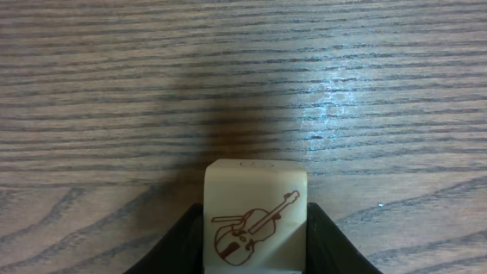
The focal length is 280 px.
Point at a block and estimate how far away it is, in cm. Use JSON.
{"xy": [255, 188], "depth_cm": 8.2}
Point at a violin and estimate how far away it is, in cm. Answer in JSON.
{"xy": [252, 229], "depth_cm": 8.2}
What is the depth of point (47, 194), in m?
0.115
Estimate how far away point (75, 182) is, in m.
0.115
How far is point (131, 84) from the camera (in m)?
0.114
